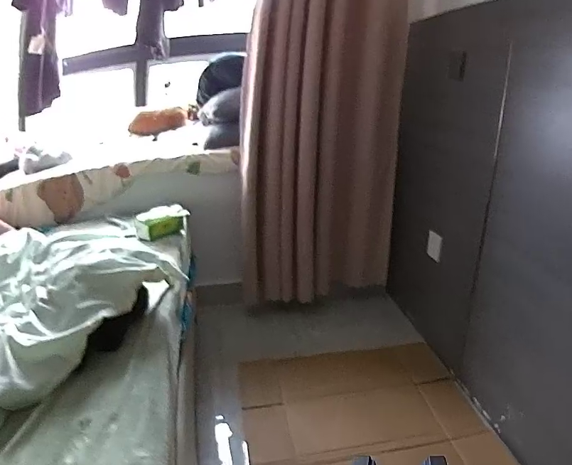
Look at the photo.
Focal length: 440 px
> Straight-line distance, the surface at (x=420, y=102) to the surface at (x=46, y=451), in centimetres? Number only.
148.4
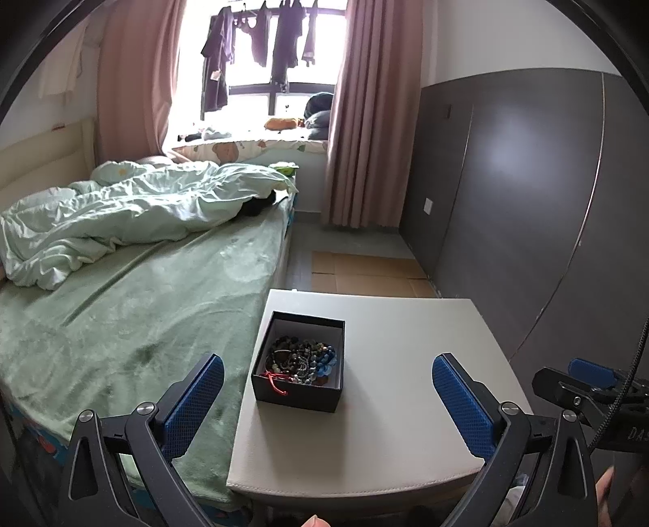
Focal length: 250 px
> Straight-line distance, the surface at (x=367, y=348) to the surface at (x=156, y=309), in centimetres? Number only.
38.5
